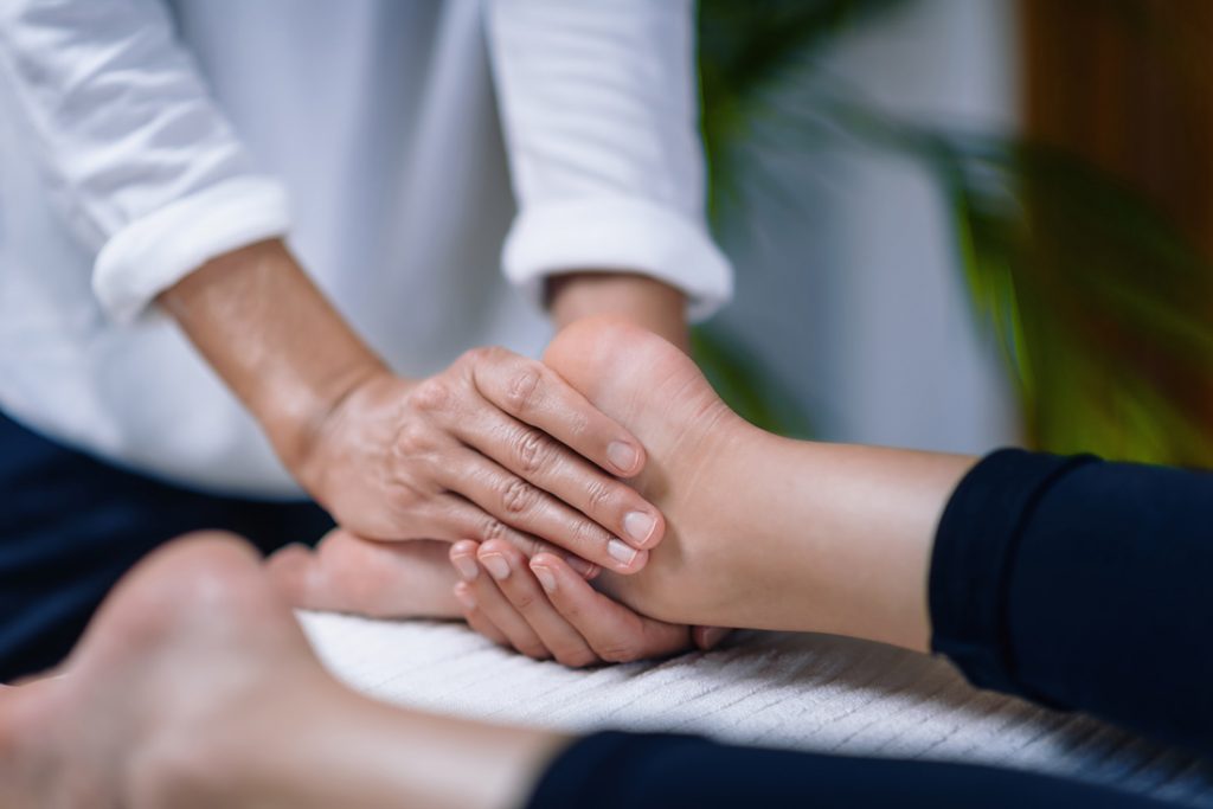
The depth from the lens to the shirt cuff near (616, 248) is 32.4 in.
